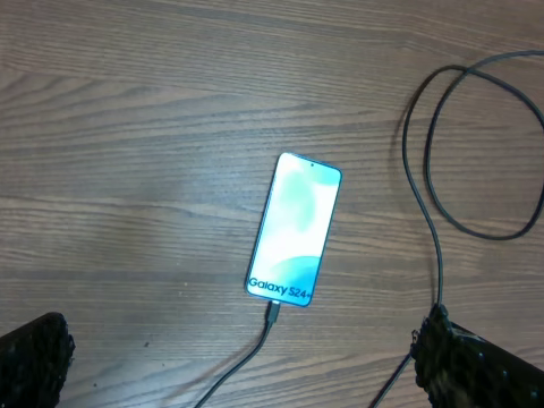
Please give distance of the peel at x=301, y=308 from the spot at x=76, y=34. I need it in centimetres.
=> Peel not found
need distance the phone at x=295, y=229 to the spot at x=130, y=336
I need it in centimetres.
=> 20.3 cm
